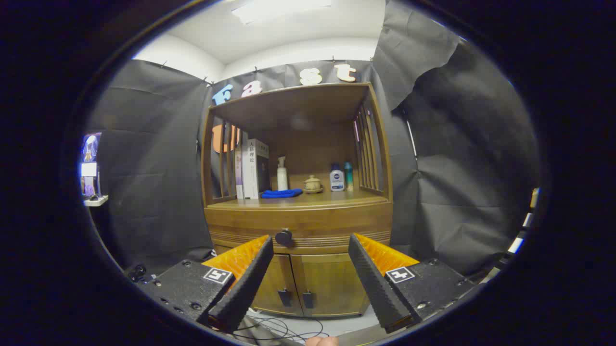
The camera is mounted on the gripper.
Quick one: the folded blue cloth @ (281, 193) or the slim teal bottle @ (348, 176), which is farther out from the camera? The slim teal bottle is the farther one.
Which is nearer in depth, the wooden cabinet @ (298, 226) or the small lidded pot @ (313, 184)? The wooden cabinet is closest.
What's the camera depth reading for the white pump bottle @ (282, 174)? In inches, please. Looks like 26.9 in.
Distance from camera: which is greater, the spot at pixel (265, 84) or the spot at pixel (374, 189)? The spot at pixel (265, 84) is further.
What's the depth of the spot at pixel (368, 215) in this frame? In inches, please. Approximately 13.7 in.
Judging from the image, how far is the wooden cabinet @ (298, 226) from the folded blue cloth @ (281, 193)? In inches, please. That's roughly 9.5 in.
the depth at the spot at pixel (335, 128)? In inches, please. Roughly 27.6 in.
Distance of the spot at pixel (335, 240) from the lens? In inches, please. The spot at pixel (335, 240) sits about 14.0 in away.
